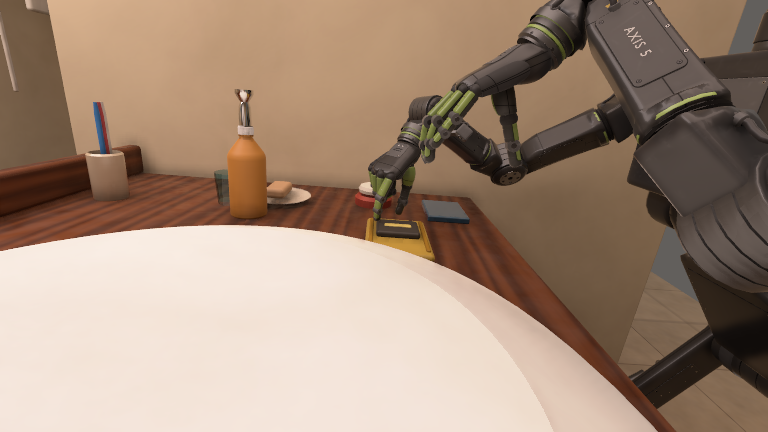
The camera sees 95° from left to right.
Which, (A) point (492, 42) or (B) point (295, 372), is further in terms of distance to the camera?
(A) point (492, 42)

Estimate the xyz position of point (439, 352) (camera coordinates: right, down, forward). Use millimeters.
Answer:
(47, 115, 299)

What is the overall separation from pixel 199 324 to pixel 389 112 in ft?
2.656

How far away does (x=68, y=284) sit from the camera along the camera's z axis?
35.0 cm

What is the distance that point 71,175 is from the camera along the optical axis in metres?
0.796

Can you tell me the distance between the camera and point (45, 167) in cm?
73.4

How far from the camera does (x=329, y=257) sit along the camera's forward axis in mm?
454

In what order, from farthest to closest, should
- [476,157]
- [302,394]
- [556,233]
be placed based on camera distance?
[556,233] > [476,157] > [302,394]

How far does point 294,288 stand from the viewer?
376 millimetres

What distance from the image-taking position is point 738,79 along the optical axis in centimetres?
52.5

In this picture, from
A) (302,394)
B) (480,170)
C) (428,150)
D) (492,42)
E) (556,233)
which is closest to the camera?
(302,394)

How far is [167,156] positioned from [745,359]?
150.6 centimetres

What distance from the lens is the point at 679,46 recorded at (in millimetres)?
312

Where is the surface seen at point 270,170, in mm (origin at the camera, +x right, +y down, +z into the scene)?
(-335, -134, 1047)

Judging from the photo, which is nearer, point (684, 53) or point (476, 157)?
point (684, 53)

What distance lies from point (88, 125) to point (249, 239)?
878 mm

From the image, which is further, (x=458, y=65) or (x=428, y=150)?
(x=458, y=65)

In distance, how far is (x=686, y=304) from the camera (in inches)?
92.07

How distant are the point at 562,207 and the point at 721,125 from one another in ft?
2.847

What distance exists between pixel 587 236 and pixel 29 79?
9.271ft

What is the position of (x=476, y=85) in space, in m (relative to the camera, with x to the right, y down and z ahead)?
(0.102, -0.145, 0.393)

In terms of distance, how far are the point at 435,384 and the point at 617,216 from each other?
1.092 meters

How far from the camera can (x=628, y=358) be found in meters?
1.767
